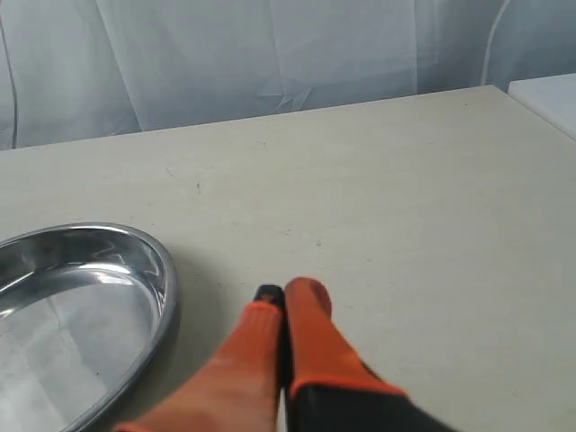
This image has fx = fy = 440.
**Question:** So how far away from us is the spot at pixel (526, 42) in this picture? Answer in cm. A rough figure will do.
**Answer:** 67

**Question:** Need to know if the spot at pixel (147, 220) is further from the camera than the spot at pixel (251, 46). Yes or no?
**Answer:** No

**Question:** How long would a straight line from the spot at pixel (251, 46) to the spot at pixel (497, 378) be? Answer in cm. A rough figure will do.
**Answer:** 56

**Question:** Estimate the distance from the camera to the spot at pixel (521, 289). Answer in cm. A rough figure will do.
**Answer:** 34

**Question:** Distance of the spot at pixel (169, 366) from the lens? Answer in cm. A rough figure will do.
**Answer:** 32

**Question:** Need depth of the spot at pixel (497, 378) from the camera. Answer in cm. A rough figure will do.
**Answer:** 28

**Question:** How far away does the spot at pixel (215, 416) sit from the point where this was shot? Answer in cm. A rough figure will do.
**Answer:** 6

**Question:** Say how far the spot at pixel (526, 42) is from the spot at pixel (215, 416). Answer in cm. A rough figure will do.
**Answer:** 76

